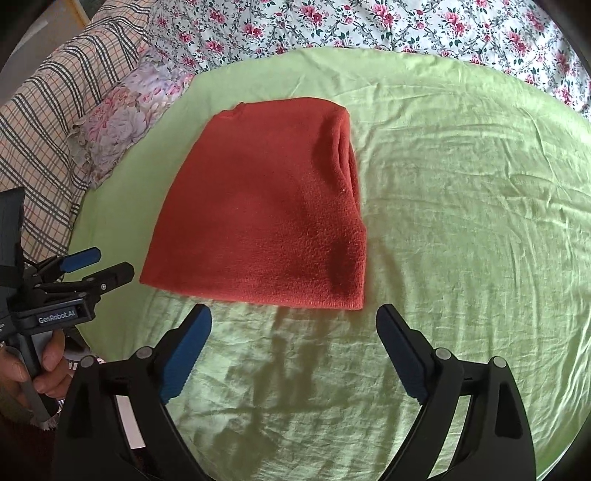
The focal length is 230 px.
[request] I'd like the distance from the camera to point (x=405, y=127).
A) 10.0 in B) 52.6 in C) 30.2 in D) 17.4 in
[reply] A)
[request] How do the folded red garment @ (x=266, y=207) and point (x=398, y=392) compare, which is closer to the camera?
A) point (x=398, y=392) B) the folded red garment @ (x=266, y=207)
[reply] A)
[request] what is distance of the green sheet @ (x=462, y=185) to the camera
A) 1.7 in B) 3.5 in C) 7.3 in D) 0.8 in
[reply] C)
[request] How far is point (x=246, y=315) from where the picture was taken?
A) 1.2 in B) 2.3 in C) 4.3 in D) 8.0 in
[reply] D)
